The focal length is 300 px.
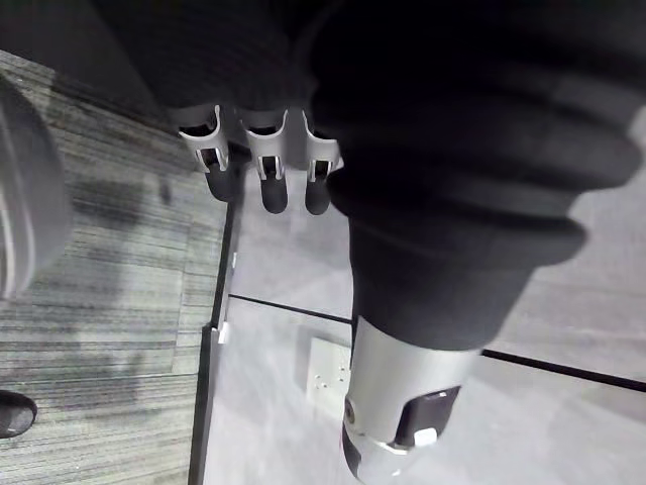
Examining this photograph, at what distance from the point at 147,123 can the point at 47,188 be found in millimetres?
568

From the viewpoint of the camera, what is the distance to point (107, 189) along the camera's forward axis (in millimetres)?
535

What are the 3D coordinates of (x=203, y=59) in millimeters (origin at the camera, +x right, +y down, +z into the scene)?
(-27, -41, 64)

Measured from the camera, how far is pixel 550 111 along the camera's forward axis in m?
0.045

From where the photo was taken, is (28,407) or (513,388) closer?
(513,388)

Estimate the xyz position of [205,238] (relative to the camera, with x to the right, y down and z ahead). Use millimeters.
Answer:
(-268, -30, 646)

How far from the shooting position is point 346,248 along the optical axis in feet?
1.261

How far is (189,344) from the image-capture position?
2.051 feet

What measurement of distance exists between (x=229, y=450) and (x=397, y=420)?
600 mm

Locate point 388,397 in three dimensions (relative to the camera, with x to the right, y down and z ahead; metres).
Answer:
(0.011, 0.029, 0.061)

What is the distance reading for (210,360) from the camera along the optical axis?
629mm

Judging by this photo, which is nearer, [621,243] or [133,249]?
[621,243]

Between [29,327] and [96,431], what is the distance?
21.1 centimetres

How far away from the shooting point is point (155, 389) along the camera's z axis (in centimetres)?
58.6

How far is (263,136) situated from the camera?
0.127 metres

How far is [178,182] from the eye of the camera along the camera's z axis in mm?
611

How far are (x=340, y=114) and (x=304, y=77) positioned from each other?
0.013 m

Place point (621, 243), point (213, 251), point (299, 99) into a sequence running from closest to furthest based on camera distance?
point (299, 99), point (621, 243), point (213, 251)

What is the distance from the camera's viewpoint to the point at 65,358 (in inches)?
19.55

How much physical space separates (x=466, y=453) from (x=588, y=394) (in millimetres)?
104

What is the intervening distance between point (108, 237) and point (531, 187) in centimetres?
64.6

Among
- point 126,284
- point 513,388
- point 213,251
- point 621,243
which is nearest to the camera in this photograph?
point 621,243
